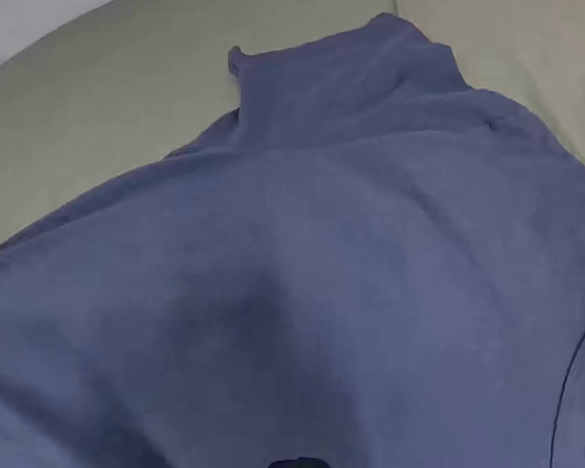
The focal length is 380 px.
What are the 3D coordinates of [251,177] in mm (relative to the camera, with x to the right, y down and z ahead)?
(-24, -34, 227)

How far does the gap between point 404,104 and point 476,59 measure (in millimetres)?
107

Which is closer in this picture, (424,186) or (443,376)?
(443,376)

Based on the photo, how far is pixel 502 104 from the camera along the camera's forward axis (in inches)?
9.27

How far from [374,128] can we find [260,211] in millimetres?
89

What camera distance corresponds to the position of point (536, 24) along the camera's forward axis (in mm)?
324

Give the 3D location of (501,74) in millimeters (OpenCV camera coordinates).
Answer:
(162, -133, 263)

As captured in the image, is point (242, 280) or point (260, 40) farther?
point (260, 40)

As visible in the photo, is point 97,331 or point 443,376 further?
point 97,331

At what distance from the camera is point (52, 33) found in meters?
0.76

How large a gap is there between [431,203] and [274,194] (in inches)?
3.37

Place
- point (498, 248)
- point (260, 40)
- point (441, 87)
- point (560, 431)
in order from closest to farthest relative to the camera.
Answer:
point (560, 431)
point (498, 248)
point (441, 87)
point (260, 40)

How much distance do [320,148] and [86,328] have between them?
0.17 metres

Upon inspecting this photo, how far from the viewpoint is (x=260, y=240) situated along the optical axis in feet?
0.67

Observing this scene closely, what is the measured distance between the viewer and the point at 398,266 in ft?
0.57

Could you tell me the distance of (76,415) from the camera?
0.17 m

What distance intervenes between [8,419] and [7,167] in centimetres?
29.6

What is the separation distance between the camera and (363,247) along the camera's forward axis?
18.4cm

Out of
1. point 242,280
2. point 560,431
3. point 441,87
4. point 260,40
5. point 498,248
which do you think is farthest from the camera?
point 260,40

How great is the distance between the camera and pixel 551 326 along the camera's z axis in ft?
0.47

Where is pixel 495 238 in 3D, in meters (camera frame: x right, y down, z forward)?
(0.099, -0.001, 0.171)

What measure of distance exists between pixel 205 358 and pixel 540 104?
0.28 m

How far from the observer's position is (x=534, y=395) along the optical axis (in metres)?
0.13
